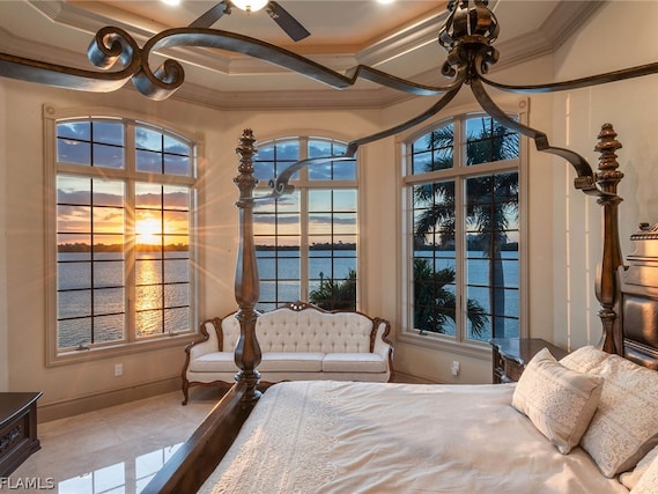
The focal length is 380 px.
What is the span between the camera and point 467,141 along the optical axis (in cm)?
391

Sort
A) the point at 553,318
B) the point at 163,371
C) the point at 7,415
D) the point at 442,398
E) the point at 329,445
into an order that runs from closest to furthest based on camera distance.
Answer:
the point at 329,445, the point at 442,398, the point at 7,415, the point at 553,318, the point at 163,371

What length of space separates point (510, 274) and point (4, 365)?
4.61 metres

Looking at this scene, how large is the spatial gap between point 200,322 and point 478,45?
4.01m

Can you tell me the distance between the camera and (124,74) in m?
0.90

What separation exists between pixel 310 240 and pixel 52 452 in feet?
10.0

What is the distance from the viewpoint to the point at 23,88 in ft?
11.5

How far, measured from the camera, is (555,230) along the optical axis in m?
3.12

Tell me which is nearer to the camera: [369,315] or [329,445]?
[329,445]

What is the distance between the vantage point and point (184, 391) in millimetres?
3891

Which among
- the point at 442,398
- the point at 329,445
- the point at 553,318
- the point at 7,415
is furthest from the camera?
the point at 553,318

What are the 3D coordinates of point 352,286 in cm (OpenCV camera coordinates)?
(29, 48, 461)

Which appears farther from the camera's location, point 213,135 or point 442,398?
point 213,135

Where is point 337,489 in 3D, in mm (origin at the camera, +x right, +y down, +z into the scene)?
(25, 733, 1145)

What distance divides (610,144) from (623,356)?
3.75 ft

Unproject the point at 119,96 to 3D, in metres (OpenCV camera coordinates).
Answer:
(-2.16, -1.55, 4.00)

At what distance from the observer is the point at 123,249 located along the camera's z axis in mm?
4136

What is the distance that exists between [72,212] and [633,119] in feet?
15.6

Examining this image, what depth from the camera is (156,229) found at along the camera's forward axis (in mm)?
4334

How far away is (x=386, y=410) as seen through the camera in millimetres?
1732

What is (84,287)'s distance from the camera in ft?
12.9

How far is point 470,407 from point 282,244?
3.35 metres

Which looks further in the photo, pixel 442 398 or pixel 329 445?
pixel 442 398
